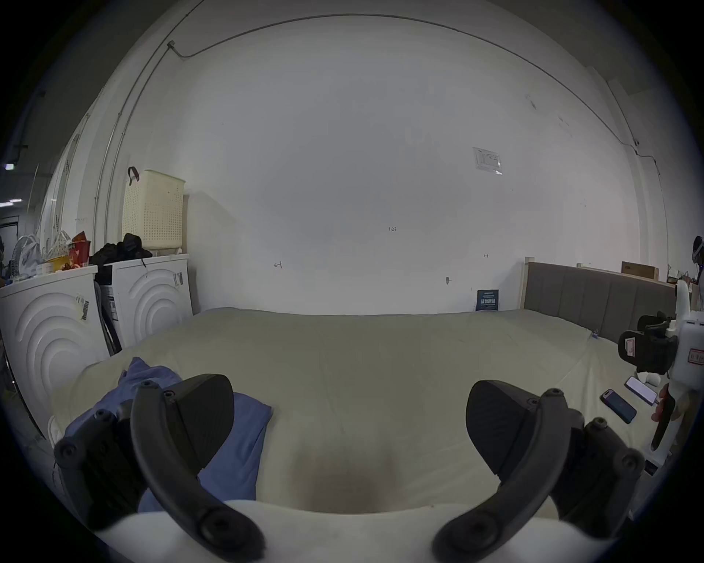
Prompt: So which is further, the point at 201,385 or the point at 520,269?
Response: It's the point at 520,269.

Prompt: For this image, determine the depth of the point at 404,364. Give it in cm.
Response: It's 58.3 cm away.

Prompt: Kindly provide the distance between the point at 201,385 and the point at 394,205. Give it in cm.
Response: ~116.6 cm

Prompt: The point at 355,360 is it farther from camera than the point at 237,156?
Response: Nope

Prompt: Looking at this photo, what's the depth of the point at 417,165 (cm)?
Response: 104.8 cm from the camera.

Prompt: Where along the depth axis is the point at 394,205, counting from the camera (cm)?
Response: The camera is 108.8 cm from the point at 394,205.

